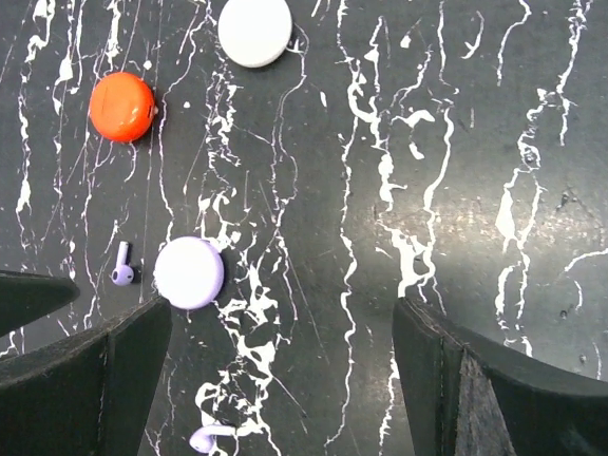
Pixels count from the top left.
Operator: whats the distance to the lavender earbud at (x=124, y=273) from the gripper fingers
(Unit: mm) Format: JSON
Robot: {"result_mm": 195}
